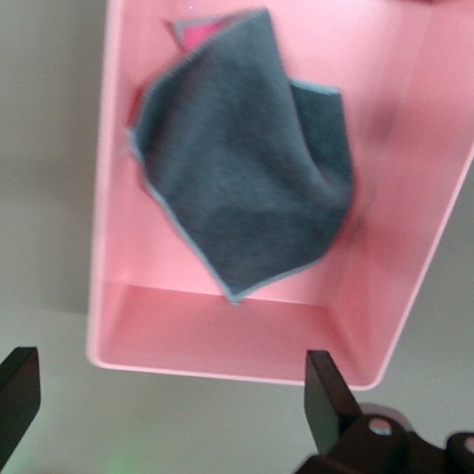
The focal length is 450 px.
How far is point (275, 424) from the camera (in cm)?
53.6
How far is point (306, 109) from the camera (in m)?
0.380
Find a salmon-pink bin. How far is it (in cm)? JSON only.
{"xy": [416, 34], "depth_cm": 36.3}
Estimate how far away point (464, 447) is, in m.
0.096
